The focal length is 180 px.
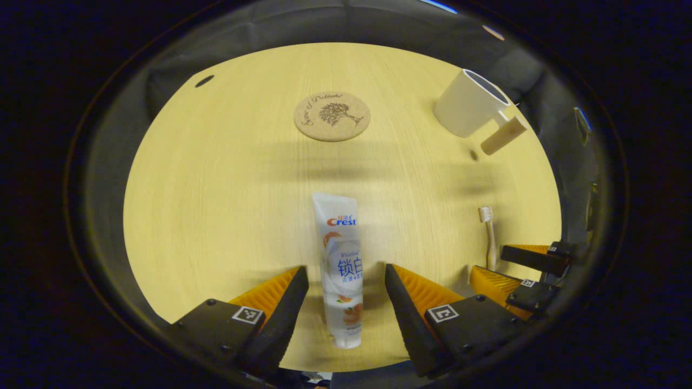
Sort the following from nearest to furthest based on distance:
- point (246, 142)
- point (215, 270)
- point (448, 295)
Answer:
1. point (448, 295)
2. point (215, 270)
3. point (246, 142)

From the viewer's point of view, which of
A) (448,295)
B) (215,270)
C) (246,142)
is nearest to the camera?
(448,295)

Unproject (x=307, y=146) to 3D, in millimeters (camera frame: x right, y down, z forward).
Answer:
(-42, -65, 178)

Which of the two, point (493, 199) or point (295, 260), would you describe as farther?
point (493, 199)

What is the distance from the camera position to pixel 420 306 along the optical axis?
0.253 feet

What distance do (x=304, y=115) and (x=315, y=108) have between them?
0.066ft

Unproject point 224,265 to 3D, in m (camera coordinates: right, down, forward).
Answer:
(-0.129, 0.080, 0.137)

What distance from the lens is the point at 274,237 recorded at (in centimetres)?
15.2

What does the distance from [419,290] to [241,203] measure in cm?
18.2

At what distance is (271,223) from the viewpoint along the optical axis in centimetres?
15.5

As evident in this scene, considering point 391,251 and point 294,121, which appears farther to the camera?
point 294,121

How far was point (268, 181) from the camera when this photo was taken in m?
0.164

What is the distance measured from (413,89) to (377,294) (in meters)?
0.348

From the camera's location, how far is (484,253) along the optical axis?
0.169 meters

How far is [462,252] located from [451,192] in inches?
3.34

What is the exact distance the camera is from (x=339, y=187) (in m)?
0.170

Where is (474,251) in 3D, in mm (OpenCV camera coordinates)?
(166, 77, 168)

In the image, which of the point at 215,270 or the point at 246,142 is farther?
the point at 246,142

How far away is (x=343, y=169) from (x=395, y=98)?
0.550 ft

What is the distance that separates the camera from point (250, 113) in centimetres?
18.5

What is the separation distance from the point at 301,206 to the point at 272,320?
0.385ft

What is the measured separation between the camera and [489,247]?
0.169 metres

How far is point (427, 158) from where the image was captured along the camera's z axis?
7.49 inches
